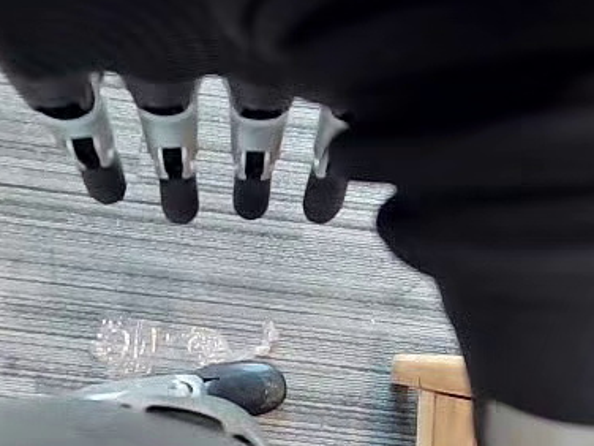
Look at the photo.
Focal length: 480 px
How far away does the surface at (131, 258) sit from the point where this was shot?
562 millimeters

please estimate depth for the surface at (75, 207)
559 millimeters

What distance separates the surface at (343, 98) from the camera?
69 millimeters

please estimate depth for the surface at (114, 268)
557 millimeters

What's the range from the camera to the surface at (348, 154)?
72 millimeters

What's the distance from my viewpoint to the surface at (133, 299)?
554 millimeters

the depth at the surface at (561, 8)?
53 millimeters

